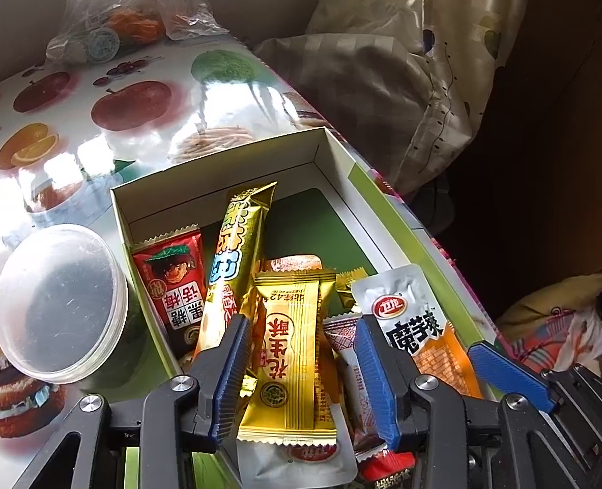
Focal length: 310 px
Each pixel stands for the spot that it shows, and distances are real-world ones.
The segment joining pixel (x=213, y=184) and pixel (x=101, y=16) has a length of 29 centimeters.
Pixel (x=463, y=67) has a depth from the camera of 41 centimeters.
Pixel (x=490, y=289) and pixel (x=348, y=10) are 81 centimeters apart.
